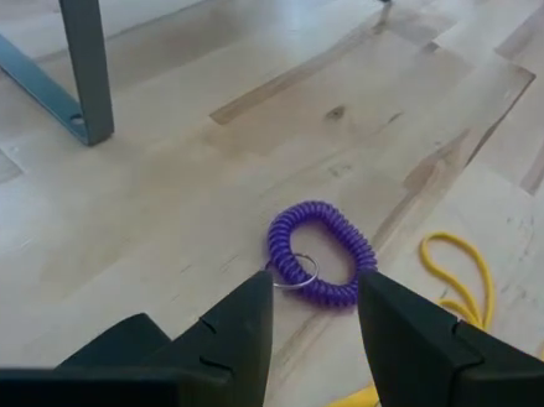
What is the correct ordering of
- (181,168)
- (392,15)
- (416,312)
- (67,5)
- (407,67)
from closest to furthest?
(416,312) → (67,5) → (181,168) → (407,67) → (392,15)

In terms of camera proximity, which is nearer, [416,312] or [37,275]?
[416,312]

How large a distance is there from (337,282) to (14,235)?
139 millimetres

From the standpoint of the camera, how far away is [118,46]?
0.257m

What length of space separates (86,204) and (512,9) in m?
0.470

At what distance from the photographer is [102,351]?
0.125 meters

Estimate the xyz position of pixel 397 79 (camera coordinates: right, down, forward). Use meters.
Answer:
(0.093, -0.091, 0.296)

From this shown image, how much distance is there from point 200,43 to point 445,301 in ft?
0.725

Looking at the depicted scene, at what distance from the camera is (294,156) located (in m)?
0.226

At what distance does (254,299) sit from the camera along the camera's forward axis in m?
0.084

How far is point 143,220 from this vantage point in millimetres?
182

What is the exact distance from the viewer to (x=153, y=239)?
0.177 meters

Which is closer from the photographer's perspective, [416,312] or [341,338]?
[416,312]

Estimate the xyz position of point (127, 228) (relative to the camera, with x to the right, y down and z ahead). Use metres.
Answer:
(-0.064, 0.011, 0.179)

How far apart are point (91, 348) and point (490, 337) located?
11.3 cm

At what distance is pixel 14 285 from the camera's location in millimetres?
154

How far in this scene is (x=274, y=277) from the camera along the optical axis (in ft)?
0.577
